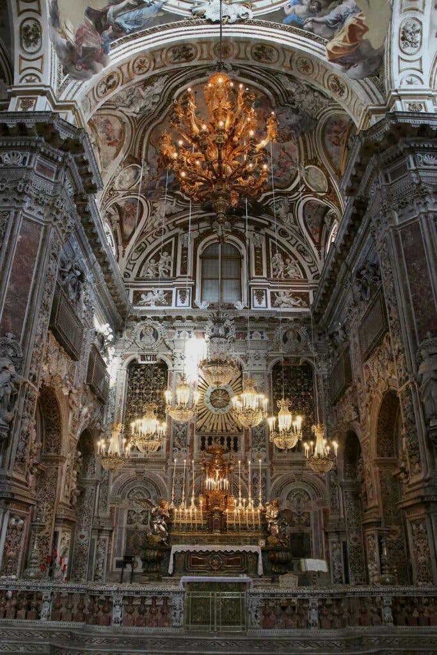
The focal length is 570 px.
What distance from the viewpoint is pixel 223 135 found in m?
10.4

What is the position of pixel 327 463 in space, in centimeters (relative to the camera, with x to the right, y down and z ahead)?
(233, 291, 1224)

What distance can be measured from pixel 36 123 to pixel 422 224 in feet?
24.5

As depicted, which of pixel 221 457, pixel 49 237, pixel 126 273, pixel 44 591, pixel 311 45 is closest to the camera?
pixel 44 591

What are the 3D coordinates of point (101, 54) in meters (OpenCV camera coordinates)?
(-2.56, -5.96, 12.48)

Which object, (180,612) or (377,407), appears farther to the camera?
(377,407)

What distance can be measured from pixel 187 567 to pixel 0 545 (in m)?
6.43

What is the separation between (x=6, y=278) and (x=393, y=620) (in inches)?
312

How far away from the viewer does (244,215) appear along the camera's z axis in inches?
766

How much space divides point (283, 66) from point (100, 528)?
1292 centimetres

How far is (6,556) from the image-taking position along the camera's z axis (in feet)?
29.0

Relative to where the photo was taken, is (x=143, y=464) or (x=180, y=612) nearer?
(x=180, y=612)

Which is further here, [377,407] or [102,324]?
[102,324]

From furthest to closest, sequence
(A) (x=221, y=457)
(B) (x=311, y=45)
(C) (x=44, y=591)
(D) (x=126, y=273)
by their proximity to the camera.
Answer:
1. (D) (x=126, y=273)
2. (A) (x=221, y=457)
3. (B) (x=311, y=45)
4. (C) (x=44, y=591)

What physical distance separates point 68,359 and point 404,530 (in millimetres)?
8085

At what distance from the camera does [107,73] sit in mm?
12812

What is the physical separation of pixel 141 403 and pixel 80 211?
701 cm

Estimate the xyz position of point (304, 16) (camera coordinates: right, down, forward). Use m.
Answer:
(1.92, -6.92, 12.73)

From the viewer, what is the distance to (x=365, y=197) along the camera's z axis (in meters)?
12.2

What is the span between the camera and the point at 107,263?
15.5 metres

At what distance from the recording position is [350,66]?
40.5 feet

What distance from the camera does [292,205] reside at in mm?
18359

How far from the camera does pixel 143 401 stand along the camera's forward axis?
17891mm
